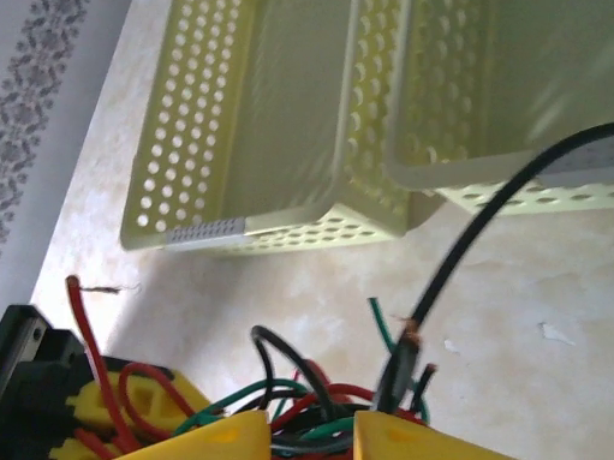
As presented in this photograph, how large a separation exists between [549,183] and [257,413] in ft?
0.45

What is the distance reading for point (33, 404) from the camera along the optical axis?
0.562 feet

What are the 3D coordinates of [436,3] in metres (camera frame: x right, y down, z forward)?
(0.067, -0.116, 0.247)

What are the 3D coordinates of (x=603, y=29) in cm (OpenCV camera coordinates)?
(15.4, -10.4, 24.7)

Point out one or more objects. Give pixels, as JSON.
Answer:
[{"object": "cables", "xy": [323, 398]}]

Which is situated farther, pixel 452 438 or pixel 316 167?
pixel 316 167

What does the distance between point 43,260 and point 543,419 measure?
2.405 ft

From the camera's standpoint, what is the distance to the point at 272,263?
1.188ft

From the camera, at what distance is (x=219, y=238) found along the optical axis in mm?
277

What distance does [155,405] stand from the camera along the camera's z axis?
0.18m

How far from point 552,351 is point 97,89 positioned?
2.509ft

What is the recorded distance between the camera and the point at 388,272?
11.50 inches

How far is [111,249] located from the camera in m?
0.54

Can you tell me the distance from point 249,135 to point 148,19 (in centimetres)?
35.3

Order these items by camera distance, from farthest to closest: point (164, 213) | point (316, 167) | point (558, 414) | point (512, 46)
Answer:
point (164, 213)
point (316, 167)
point (512, 46)
point (558, 414)

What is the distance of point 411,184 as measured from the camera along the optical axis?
0.20m

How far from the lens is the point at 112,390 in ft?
0.56

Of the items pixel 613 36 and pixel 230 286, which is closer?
pixel 613 36
